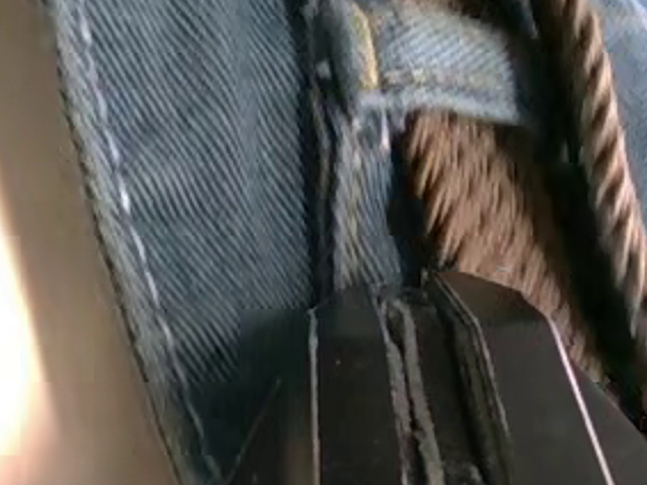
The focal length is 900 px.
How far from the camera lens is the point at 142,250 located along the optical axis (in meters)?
0.091

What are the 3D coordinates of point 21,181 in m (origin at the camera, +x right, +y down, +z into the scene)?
(-0.031, -0.006, 0.095)

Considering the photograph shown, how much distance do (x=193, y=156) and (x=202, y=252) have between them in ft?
0.034

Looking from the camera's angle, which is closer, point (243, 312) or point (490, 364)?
point (490, 364)

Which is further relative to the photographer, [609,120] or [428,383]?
[609,120]

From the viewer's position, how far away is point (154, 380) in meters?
0.088

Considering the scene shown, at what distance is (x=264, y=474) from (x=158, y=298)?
0.031 metres

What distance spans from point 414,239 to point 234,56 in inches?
1.16

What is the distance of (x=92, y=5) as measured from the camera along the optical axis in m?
0.095

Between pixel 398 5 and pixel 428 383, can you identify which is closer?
pixel 428 383

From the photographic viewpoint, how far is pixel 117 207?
0.090 m

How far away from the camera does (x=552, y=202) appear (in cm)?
11.6

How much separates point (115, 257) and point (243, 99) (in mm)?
25

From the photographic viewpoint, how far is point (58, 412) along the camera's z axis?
0.090 metres

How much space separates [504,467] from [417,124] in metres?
0.053

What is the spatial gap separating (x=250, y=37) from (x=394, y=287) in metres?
0.033

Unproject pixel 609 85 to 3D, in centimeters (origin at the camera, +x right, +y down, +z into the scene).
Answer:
(3.5, -1.9, 11.4)

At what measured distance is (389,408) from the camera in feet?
0.222

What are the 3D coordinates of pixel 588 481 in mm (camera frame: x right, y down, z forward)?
(18, 17, 61)

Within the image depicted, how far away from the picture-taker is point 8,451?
86 millimetres

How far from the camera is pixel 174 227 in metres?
0.094
